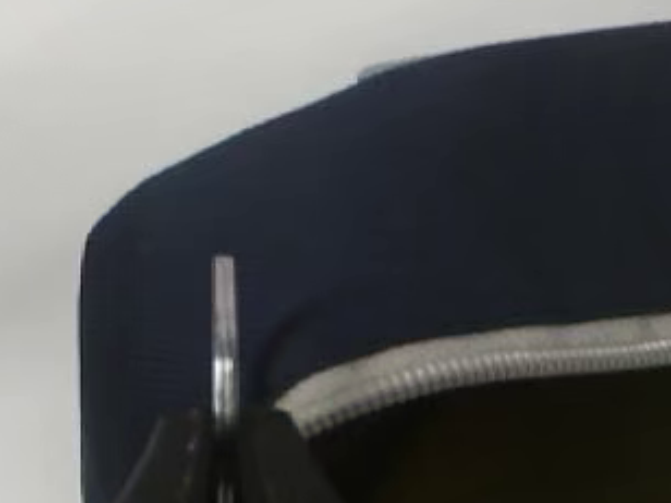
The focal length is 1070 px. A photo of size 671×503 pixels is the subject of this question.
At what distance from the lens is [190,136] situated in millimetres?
546

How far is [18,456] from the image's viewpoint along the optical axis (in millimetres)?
430

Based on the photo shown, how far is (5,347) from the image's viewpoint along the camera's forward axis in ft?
1.546

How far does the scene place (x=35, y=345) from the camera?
0.468 metres

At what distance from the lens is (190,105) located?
56.1cm

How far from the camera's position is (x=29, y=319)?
48.0 cm

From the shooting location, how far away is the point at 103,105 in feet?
1.887

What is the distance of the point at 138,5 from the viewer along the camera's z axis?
632 millimetres

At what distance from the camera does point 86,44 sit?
61.7 centimetres
